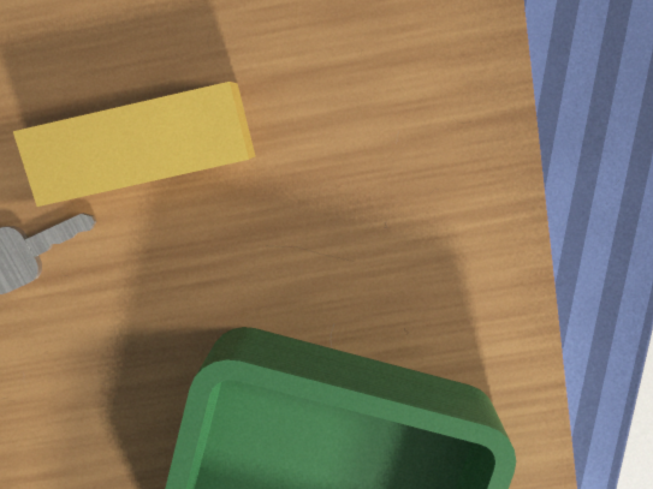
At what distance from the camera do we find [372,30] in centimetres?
22.4

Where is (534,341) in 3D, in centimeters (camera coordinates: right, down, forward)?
(7.9, 3.7, 24.5)

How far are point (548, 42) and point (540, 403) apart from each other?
13.4 centimetres

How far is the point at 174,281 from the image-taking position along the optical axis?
0.24 metres

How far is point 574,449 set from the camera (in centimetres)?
25.3

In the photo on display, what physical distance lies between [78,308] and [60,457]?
63mm

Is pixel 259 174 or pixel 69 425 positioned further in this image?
pixel 69 425

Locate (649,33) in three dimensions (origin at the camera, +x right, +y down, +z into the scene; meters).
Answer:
(0.111, -0.073, 0.221)

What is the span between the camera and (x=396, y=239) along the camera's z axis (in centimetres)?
23.9

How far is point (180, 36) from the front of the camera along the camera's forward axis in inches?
8.95

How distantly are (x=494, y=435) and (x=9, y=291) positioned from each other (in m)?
0.18

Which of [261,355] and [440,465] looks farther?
[440,465]

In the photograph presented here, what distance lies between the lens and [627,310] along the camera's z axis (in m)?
0.24

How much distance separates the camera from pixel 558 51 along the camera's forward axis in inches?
8.81

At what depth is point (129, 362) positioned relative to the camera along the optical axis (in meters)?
0.25

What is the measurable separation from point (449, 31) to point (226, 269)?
116 millimetres
